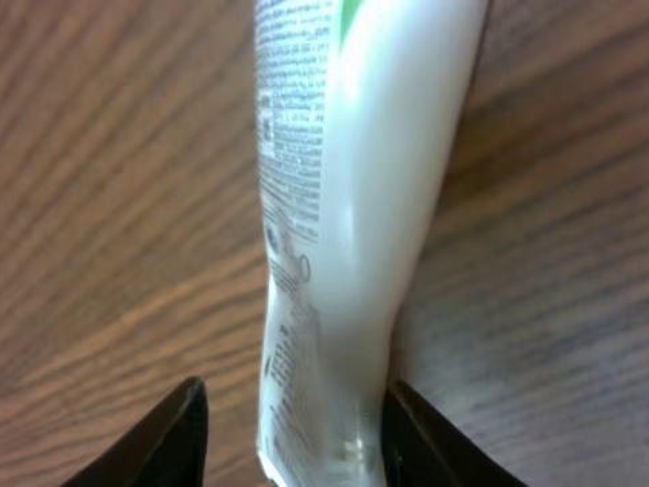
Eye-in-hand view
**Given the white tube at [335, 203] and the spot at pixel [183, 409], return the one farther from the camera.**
the white tube at [335, 203]

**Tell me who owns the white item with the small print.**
I can't tell who owns it from the photo.

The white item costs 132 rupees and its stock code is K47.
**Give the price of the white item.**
The white item costs 132 rupees.

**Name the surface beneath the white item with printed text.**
a brown wood-grain surface

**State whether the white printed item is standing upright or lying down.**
lying down

